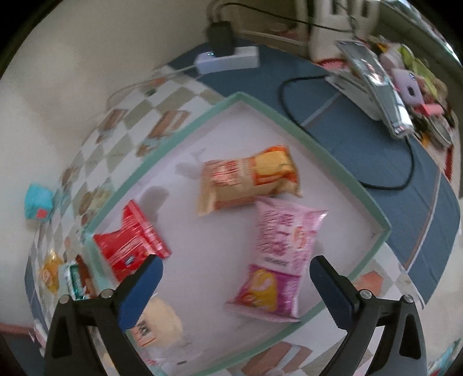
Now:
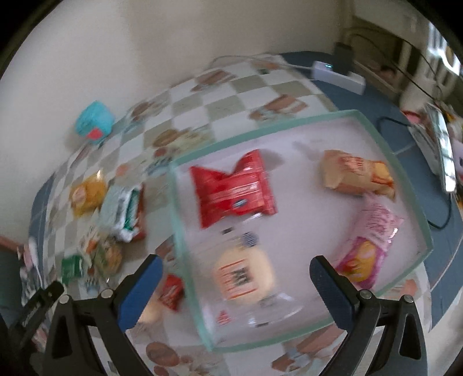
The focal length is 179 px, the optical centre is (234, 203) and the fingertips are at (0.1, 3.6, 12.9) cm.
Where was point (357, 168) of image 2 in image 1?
[229, 178]
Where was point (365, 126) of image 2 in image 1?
[255, 106]
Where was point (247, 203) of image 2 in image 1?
[135, 258]
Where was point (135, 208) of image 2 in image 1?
[78, 279]
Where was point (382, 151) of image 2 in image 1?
[283, 128]
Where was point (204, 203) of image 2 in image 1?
[110, 265]
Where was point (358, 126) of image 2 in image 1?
[248, 109]
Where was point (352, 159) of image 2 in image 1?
[222, 168]
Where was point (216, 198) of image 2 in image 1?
[111, 262]
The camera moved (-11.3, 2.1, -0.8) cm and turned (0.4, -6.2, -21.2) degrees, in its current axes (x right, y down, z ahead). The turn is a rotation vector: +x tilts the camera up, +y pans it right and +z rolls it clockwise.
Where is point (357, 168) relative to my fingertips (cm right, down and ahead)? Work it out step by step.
Match in image 1: (229, 178)
Lens distortion: too large to triangulate
Depth by eye ≈ 15.6 cm
Right of the camera ≈ 13.3 cm
Down from the camera ≈ -3.8 cm
From the fingertips = (right, down, depth) - fingertips = (13.3, -3.8, 15.6) - (0.1, 3.6, 12.9) = (13.2, -7.4, 2.7) cm
Is that point where the fingertips would close? no
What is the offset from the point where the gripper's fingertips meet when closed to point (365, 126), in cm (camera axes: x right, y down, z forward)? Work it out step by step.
Match in image 1: (255, 106)
Lens distortion: too large to triangulate
Depth by eye ≈ 19.7 cm
Right of the camera ≈ 19.9 cm
Down from the camera ≈ -11.8 cm
From the fingertips = (right, down, depth) - fingertips = (19.9, -11.8, 19.7) - (0.1, 3.6, 12.9) = (19.8, -15.4, 6.8) cm
Is that point where the fingertips would close? no
